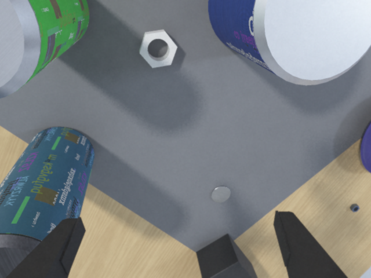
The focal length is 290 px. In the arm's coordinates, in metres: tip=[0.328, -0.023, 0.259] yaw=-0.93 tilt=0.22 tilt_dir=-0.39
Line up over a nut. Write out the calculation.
Nut: at (159, 60)
Where the gripper would land: (154, 93)
Offset right in the image ≈ 0.006 m
Offset up in the image ≈ 0.030 m
Image right, in the arm's axes = (cos(yaw), sin(yaw)) = (cos(-0.93), sin(-0.93)) = (0.598, -0.802)
Image up, in the arm's axes = (-sin(yaw), cos(yaw)) = (0.802, 0.598)
Move = offset right * image right + offset up * image up = 0.006 * (0.598, -0.802) + 0.030 * (0.802, 0.598) = (0.028, 0.013) m
Goal = tip + move = (0.328, -0.023) + (0.028, 0.013) = (0.356, -0.010) m
Distance to move = sqrt(0.028^2 + 0.013^2) = 0.031 m
Lined up already (within 0.02 m)? 0.031 >= 0.02, so no
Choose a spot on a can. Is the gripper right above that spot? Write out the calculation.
Can: at (29, 203)
Where the gripper would land: (154, 93)
Offset right in the image ≈ -0.076 m
Offset up in the image ≈ -0.022 m
Image right, in the arm's axes = (cos(yaw), sin(yaw)) = (cos(-0.93), sin(-0.93)) = (0.598, -0.802)
Image up, in the arm's axes = (-sin(yaw), cos(yaw)) = (0.802, 0.598)
Move = offset right * image right + offset up * image up = -0.076 * (0.598, -0.802) + (-0.022) * (0.802, 0.598) = (-0.063, 0.048) m
Goal = tip + move = (0.328, -0.023) + (-0.063, 0.048) = (0.265, 0.025) m
Distance to move = sqrt((-0.063)^2 + 0.048^2) = 0.079 m
Lined up (within 0.02 m)? 0.079 >= 0.02, so no
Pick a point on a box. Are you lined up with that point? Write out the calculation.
Box: at (224, 260)
Where the gripper would land: (154, 93)
Offset right in the image ≈ 0.056 m
Offset up in the image ≈ -0.186 m
Image right, in the arm's axes = (cos(yaw), sin(yaw)) = (cos(-0.93), sin(-0.93)) = (0.598, -0.802)
Image up, in the arm's axes = (-sin(yaw), cos(yaw)) = (0.802, 0.598)
Move = offset right * image right + offset up * image up = 0.056 * (0.598, -0.802) + (-0.186) * (0.802, 0.598) = (-0.116, -0.156) m
Goal = tip + move = (0.328, -0.023) + (-0.116, -0.156) = (0.212, -0.179) m
Distance to move = sqrt((-0.116)^2 + (-0.156)^2) = 0.194 m
Lined up (within 0.02 m)? 0.194 >= 0.02, so no
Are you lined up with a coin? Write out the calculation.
Coin: at (221, 194)
Where the gripper would land: (154, 93)
Offset right in the image ≈ 0.060 m
Offset up in the image ≈ -0.118 m
Image right, in the arm's axes = (cos(yaw), sin(yaw)) = (cos(-0.93), sin(-0.93)) = (0.598, -0.802)
Image up, in the arm's axes = (-sin(yaw), cos(yaw)) = (0.802, 0.598)
Move = offset right * image right + offset up * image up = 0.060 * (0.598, -0.802) + (-0.118) * (0.802, 0.598) = (-0.059, -0.119) m
Goal = tip + move = (0.328, -0.023) + (-0.059, -0.119) = (0.269, -0.142) m
Distance to move = sqrt((-0.059)^2 + (-0.119)^2) = 0.133 m
Lined up (within 0.02 m)? 0.133 >= 0.02, so no
